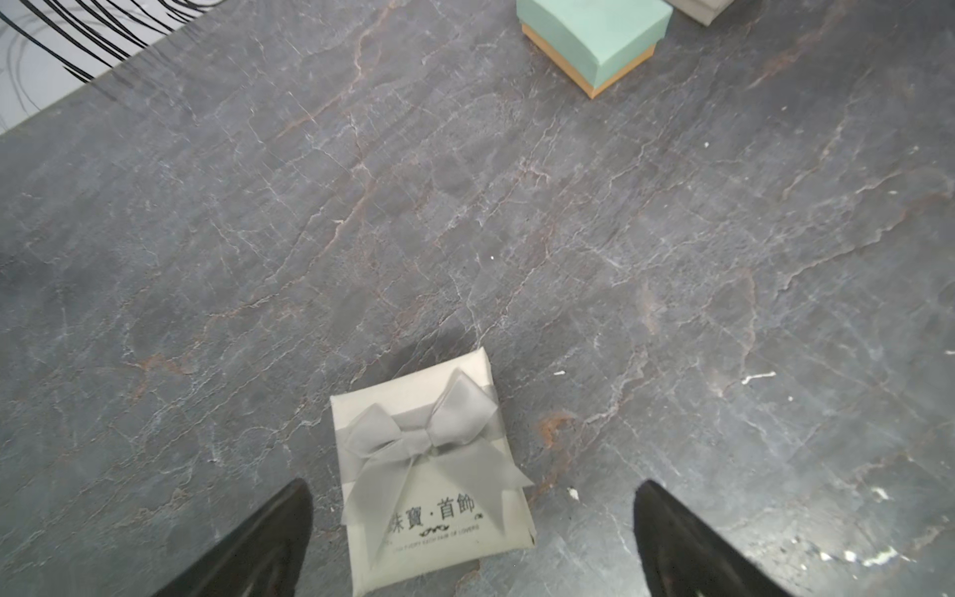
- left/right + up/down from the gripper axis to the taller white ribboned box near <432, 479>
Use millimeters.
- Move 17 millimeters to the left and 32 millimeters down.
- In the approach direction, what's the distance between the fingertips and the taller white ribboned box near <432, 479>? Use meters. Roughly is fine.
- Approx. 0.03 meters.
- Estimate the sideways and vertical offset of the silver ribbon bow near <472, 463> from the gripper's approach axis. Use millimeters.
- To line the gripper up with the silver ribbon bow near <472, 463> in its own frame, it should move 1 millimeter to the left and 26 millimeters down.
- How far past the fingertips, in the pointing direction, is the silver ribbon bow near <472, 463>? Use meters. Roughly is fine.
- About 0.03 meters along the axis.
